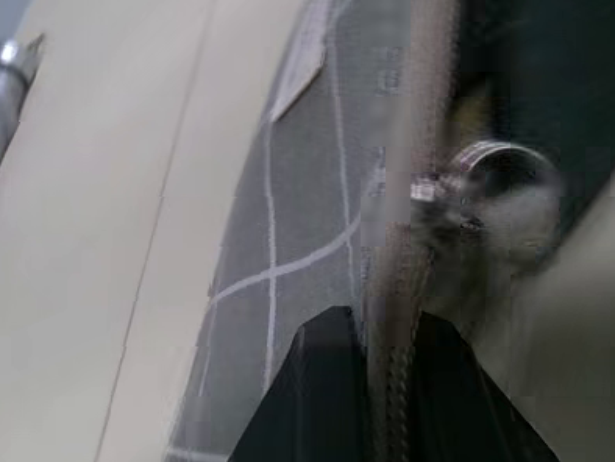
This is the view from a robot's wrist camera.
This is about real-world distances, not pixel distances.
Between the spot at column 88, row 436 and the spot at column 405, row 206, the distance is 203mm.
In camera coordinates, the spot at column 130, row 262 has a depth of 268mm.
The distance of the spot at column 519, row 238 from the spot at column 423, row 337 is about 17mm.
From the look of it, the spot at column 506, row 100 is 68mm from the camera.
